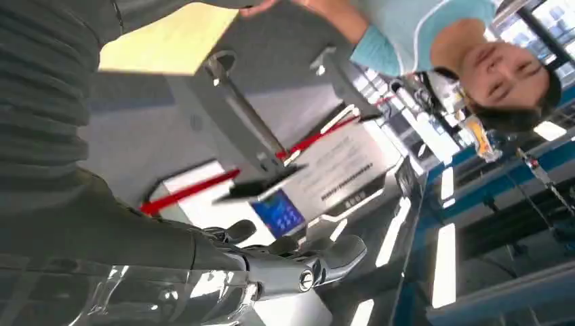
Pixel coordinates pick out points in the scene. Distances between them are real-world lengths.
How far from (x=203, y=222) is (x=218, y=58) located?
1953mm

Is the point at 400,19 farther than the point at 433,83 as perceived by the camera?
No

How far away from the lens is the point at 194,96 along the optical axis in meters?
1.466

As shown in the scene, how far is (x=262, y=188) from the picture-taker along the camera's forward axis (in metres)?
1.342

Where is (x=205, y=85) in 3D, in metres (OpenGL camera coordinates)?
(-0.436, 0.418, -1.545)

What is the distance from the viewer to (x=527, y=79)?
2.188ft

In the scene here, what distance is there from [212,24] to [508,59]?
2.179 ft

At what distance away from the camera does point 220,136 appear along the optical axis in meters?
1.460

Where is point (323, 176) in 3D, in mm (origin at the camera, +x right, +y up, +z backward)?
(904, -299, -7530)

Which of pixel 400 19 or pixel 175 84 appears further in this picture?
pixel 175 84

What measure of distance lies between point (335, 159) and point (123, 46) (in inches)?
278.90

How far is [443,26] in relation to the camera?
28.89 inches

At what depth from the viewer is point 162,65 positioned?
58.3 centimetres

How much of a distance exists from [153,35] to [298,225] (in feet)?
24.570

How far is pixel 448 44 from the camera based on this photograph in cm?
74.7

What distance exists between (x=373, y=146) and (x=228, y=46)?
18.631 feet

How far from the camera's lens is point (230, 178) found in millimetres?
1521

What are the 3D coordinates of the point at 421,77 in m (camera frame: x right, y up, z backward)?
(0.922, 0.608, -2.014)

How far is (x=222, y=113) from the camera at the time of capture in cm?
151.3

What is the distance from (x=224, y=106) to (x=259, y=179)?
0.450m
